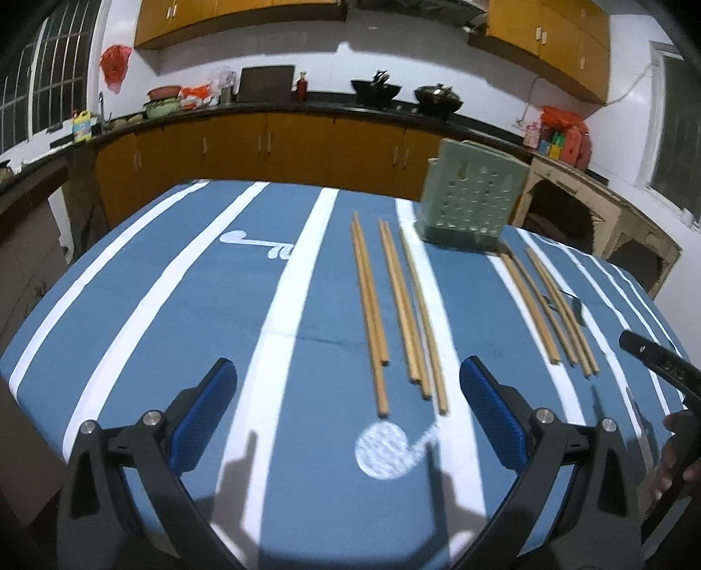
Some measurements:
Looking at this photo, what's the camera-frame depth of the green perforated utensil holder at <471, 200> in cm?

32.2

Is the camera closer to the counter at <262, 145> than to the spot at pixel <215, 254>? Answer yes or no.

No.

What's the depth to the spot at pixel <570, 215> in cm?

131.1

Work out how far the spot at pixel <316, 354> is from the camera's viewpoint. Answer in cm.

19.6

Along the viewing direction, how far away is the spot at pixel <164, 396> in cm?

14.3

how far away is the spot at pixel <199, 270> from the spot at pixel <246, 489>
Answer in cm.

21.8

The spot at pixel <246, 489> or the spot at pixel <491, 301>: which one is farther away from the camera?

spot at pixel <491, 301>

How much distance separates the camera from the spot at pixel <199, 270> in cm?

25.3

